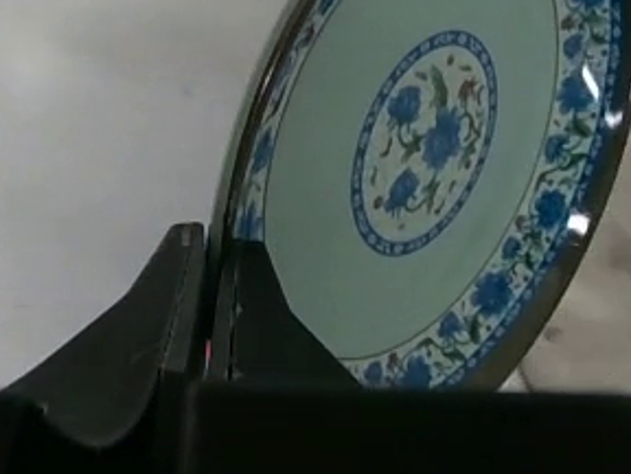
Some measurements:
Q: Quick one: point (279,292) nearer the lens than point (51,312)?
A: yes
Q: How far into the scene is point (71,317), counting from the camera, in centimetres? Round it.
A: 31
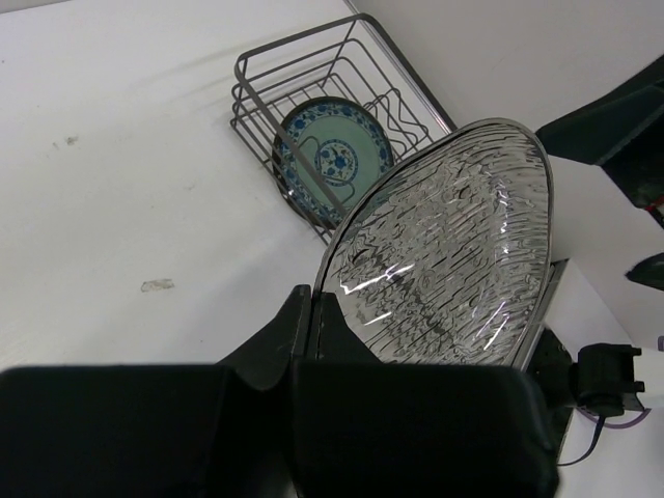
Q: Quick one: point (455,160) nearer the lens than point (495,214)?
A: yes
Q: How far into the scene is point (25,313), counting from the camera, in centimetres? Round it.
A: 34
